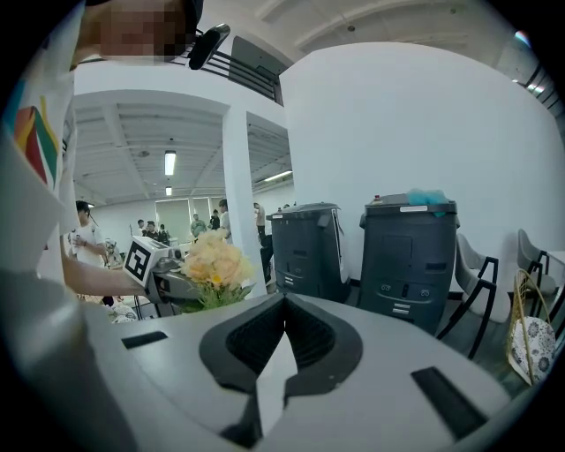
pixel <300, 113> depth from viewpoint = 5.3 feet
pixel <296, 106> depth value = 5.4 feet
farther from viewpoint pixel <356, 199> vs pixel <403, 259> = pixel <356, 199>
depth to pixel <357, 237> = 4.7 feet
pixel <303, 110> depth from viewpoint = 5.2 feet
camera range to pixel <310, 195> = 5.9 feet
